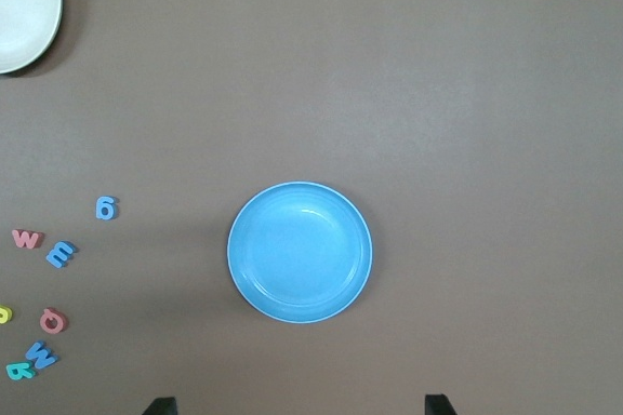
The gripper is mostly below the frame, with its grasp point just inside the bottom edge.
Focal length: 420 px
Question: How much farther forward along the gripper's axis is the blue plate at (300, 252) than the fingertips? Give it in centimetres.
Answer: Around 43 cm

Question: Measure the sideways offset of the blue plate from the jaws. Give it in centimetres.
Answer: Left: 3 cm

